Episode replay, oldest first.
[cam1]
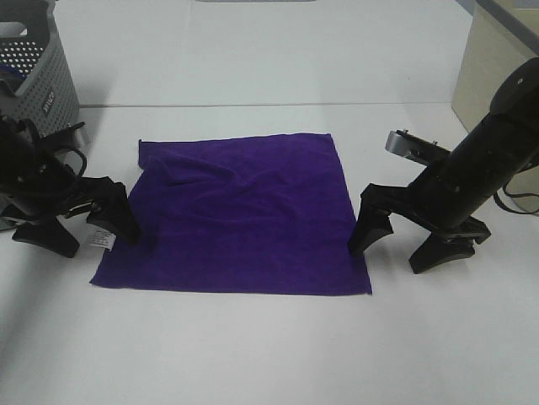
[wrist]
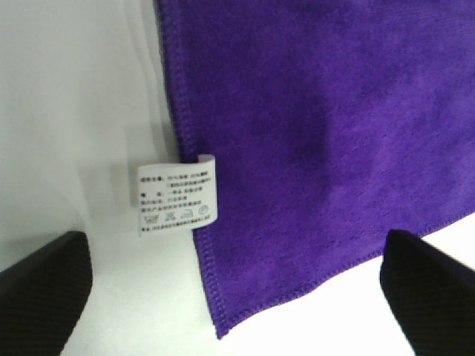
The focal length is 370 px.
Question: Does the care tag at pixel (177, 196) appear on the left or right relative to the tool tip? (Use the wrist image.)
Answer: left

